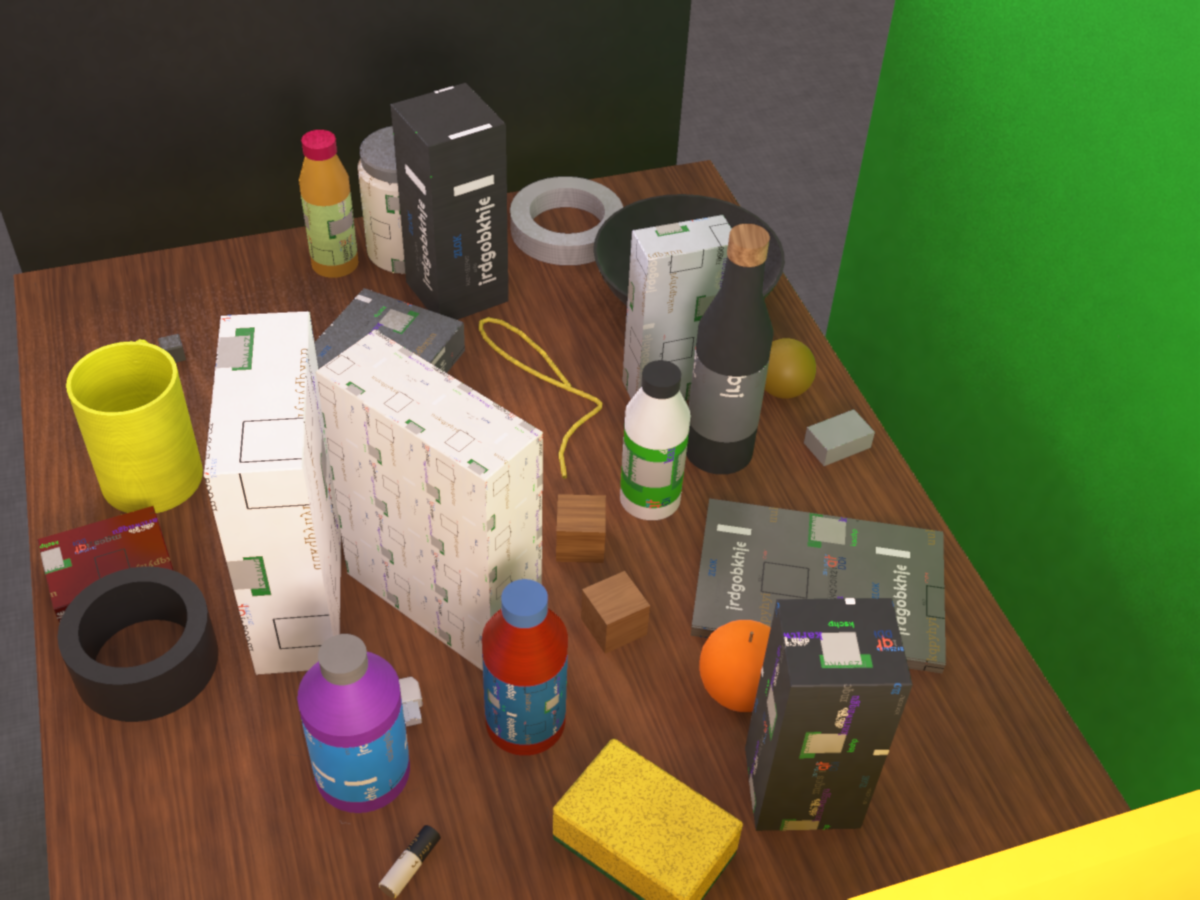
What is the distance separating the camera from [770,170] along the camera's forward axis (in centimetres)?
306.2

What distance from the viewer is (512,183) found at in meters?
1.57

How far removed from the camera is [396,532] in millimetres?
978

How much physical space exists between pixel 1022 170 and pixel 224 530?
80.3 centimetres

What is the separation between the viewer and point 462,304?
127.7 centimetres

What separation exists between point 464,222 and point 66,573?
0.45 m

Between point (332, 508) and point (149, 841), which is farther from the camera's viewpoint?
point (332, 508)

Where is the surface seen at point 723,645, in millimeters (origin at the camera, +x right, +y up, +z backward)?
(88, -139, -974)

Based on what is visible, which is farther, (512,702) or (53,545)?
(53,545)

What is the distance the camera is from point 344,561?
1086 millimetres

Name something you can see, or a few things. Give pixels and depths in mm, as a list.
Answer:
- cube (173, 347): 1221 mm
- bottle (731, 360): 1068 mm

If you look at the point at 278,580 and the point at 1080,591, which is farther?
the point at 1080,591

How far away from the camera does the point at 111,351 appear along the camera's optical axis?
1082 mm

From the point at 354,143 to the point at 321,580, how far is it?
2.210ft

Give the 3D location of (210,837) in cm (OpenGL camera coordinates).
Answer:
(-26.2, -26.1, -92.0)

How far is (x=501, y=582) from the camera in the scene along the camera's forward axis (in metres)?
0.95

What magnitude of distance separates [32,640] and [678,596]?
4.692 feet

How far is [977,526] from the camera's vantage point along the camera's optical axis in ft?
4.88
